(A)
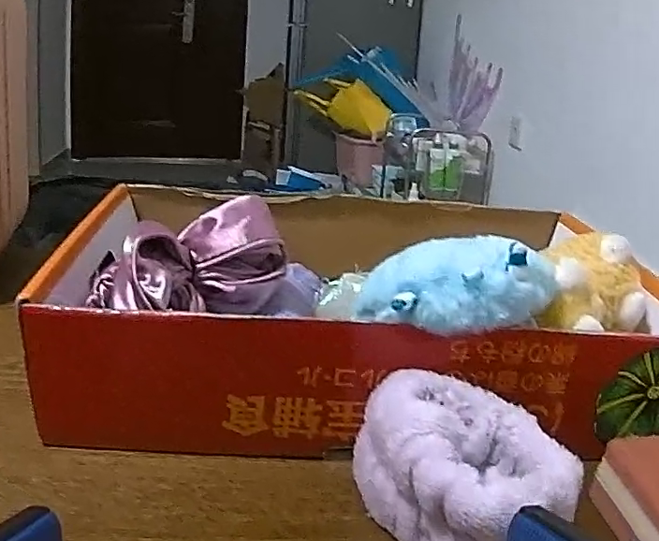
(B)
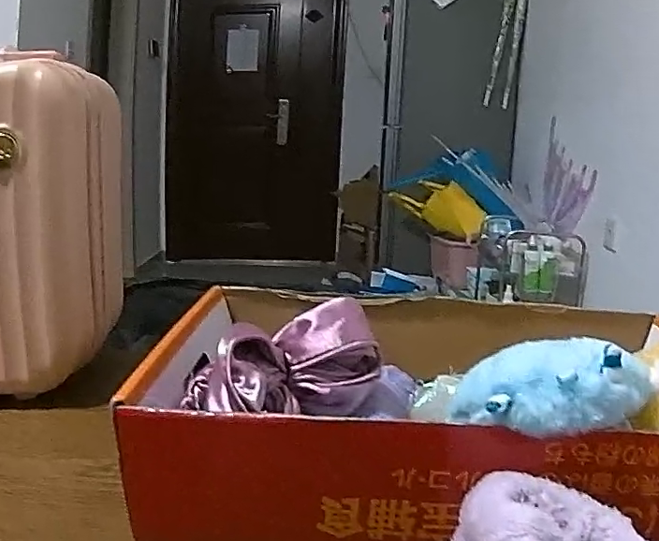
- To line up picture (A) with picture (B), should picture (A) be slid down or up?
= down
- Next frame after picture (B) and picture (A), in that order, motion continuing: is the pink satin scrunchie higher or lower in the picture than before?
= higher
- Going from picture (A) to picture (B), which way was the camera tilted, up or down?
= up
